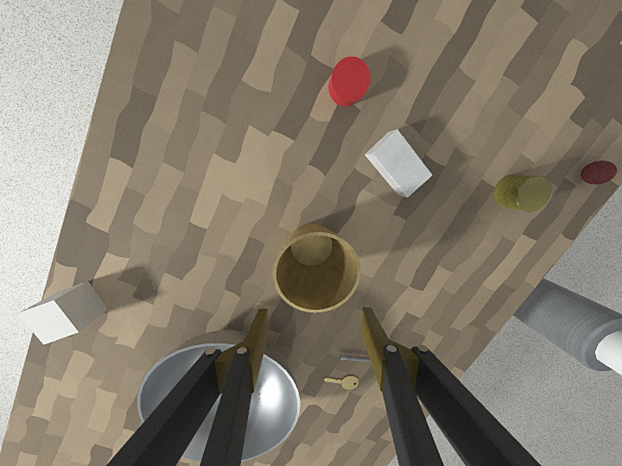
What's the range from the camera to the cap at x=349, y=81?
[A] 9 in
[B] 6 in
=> A
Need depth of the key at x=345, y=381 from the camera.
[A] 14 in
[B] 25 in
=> A
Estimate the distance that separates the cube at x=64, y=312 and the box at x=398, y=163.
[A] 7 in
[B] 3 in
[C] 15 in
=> C
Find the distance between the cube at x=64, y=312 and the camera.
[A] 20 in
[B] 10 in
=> B
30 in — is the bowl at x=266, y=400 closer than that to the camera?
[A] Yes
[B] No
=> A
